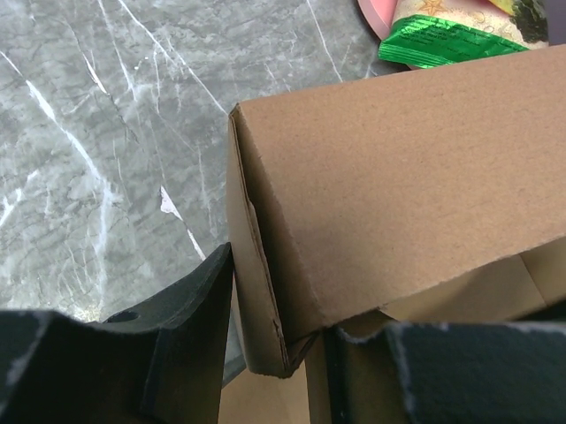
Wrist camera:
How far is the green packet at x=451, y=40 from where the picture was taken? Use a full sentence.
From where the picture was taken, the green packet at x=451, y=40 is about 31.9 centimeters away.
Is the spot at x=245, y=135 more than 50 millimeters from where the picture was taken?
yes
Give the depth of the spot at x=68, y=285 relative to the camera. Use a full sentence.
From the viewpoint of this photo, the spot at x=68, y=285 is 21.2 centimeters away.
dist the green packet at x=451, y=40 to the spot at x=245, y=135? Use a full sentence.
The green packet at x=451, y=40 and the spot at x=245, y=135 are 32.1 centimeters apart.
